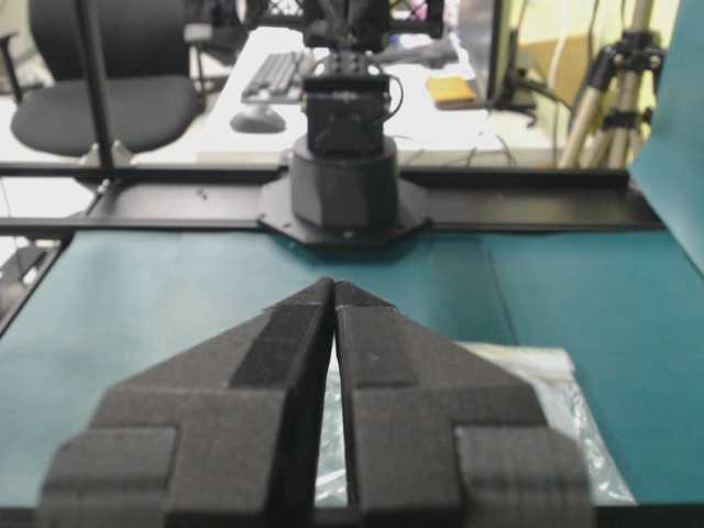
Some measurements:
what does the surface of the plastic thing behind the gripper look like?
it's clear, shiny and a bit crinkled.
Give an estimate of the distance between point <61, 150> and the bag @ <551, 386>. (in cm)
Approximately 151.6 cm.
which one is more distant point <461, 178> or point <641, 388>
Point <461, 178>.
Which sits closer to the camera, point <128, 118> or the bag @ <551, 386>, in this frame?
The bag @ <551, 386>.
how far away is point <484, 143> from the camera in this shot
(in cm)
Approximately 119.4 cm.
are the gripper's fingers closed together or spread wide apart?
closed together
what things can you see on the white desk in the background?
a keyboard, a mouse, a yellow-orange item and some cables
